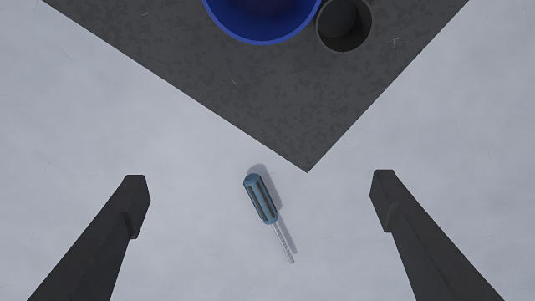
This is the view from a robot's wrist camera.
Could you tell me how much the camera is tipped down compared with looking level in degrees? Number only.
61
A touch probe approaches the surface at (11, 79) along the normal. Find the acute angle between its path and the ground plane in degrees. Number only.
90
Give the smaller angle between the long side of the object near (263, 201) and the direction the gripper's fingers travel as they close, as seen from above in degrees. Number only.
69
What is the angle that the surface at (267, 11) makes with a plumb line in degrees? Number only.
90
